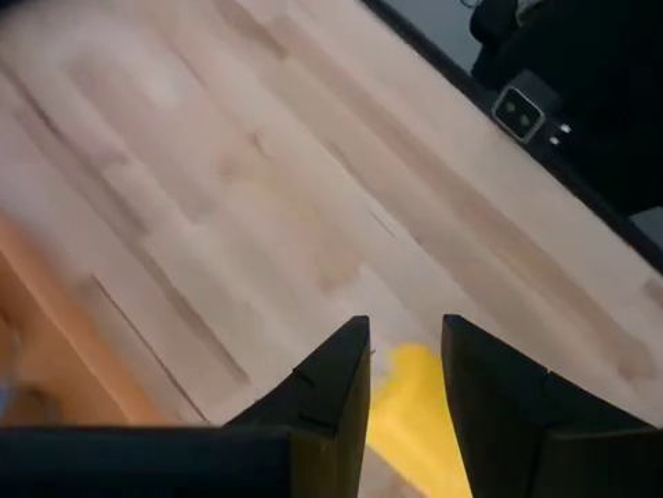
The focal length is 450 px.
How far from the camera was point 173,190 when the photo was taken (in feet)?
1.34

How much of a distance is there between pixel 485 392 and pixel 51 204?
1.417ft

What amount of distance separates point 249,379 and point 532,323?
0.24 meters

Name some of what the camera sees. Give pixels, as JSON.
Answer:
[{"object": "bottle", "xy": [413, 401]}]

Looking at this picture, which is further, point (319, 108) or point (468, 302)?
point (319, 108)

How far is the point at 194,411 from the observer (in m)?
0.35

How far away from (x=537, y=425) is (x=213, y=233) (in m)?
0.36

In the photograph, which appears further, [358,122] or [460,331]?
[358,122]

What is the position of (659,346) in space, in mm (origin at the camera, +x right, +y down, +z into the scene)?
(275, 82, 350)

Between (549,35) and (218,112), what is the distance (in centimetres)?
49.0

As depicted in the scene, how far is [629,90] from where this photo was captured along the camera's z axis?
0.60 m

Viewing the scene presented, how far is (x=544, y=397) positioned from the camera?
2.50 inches

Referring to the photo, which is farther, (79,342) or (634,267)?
(634,267)

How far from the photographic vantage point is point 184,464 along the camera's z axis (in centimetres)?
3.6

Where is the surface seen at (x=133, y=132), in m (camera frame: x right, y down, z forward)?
(-0.181, -0.107, 0.427)

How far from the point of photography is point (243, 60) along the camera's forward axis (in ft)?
1.47

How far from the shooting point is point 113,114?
1.421 ft

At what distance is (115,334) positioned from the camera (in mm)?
372
